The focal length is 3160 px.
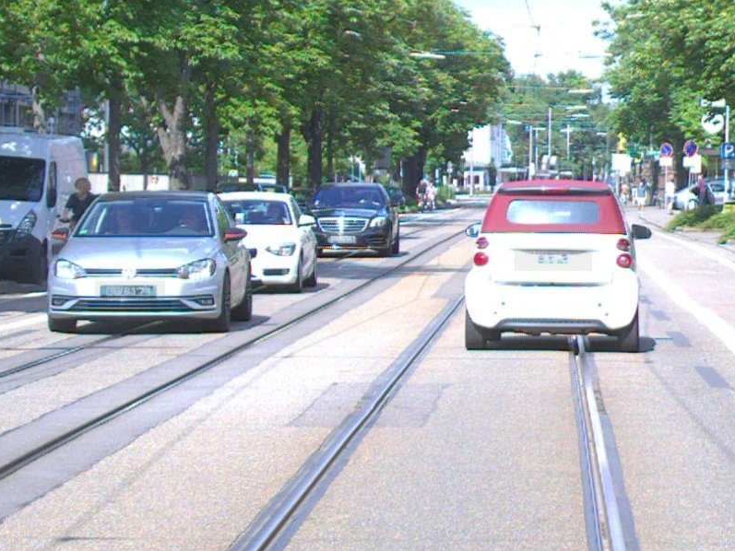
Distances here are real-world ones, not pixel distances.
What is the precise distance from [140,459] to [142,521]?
3060 millimetres

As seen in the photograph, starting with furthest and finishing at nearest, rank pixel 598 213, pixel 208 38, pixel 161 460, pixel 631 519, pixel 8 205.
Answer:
pixel 208 38, pixel 8 205, pixel 598 213, pixel 161 460, pixel 631 519

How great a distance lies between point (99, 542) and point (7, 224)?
124 feet

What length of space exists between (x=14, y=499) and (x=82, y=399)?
6.91m

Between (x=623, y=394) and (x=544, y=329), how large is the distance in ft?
15.4

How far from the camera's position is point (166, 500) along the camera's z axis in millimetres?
14908

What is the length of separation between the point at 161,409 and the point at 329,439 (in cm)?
251

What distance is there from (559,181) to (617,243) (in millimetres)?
923

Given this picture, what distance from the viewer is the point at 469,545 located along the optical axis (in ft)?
43.6

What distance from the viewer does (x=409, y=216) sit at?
64522 millimetres

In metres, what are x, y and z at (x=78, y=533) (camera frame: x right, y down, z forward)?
(-1.22, 1.09, 13.55)

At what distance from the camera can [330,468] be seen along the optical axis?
656 inches

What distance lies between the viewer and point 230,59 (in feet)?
260

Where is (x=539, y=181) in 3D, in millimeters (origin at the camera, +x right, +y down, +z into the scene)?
(1538, -829, 28220)

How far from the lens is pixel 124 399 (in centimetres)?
2168

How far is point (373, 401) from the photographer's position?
71.4ft

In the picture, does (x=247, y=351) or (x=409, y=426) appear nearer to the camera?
(x=409, y=426)

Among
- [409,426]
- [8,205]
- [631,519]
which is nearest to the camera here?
[631,519]

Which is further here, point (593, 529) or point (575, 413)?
point (575, 413)

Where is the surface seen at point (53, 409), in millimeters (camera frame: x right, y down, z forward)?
(-2026, 862, 20633)

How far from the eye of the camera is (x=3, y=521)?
14127 millimetres

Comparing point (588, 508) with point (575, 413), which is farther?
point (575, 413)

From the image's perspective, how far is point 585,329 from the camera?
90.2 feet
